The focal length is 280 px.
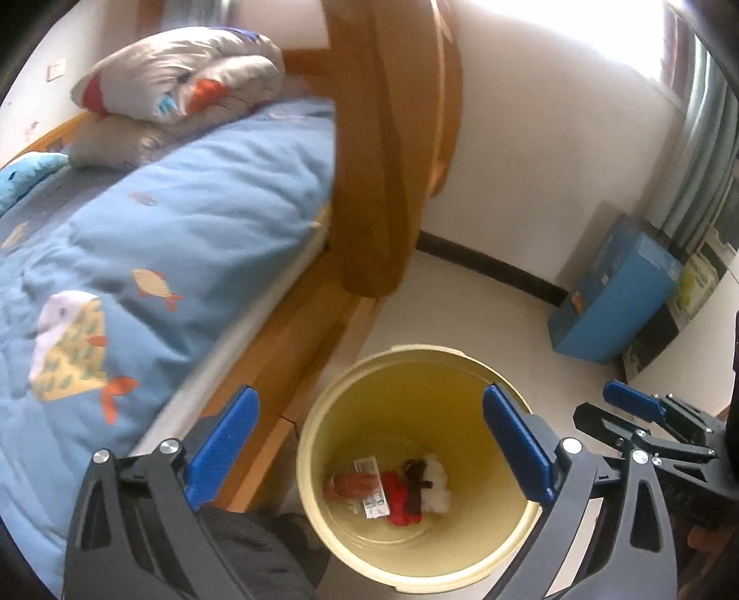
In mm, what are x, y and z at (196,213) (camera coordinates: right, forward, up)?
(-175, 235, 95)

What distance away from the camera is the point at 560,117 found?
516 mm

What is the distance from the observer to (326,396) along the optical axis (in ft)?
0.952

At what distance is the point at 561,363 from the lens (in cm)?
73.1

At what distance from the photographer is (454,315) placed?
0.796 meters

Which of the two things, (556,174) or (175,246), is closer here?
(175,246)

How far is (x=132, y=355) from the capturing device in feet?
0.468

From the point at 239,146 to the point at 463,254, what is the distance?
77.7 centimetres

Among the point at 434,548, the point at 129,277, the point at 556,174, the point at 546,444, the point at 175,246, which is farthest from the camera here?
the point at 556,174

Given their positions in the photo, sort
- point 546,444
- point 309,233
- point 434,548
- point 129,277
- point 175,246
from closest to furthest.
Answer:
point 546,444 < point 129,277 < point 175,246 < point 309,233 < point 434,548

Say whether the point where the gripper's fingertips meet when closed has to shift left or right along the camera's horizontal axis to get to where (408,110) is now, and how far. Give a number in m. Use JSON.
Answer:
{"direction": "right", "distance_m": 0.033}

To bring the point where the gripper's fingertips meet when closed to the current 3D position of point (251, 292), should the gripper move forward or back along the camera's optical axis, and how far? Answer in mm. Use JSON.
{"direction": "forward", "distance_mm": 91}

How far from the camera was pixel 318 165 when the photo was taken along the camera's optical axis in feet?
0.994

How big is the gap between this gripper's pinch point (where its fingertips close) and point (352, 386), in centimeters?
19.4

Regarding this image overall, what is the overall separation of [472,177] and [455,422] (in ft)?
2.253

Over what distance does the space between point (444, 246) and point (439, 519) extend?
0.809 m

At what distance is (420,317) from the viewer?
2.531 ft

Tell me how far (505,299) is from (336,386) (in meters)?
0.774

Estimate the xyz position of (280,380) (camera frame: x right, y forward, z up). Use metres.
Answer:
(-0.092, 0.271, -0.073)

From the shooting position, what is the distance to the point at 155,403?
0.474ft

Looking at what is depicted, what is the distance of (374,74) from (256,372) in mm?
280

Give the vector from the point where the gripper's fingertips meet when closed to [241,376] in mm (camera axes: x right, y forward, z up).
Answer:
(-107, 82, -22)

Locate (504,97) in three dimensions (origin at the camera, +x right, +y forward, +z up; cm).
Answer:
(36.2, 54.9, 57.5)

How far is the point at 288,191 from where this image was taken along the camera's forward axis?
27.3 centimetres

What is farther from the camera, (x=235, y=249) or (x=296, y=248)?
(x=296, y=248)

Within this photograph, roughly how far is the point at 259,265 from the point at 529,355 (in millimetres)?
778

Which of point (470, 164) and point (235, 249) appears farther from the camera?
point (470, 164)
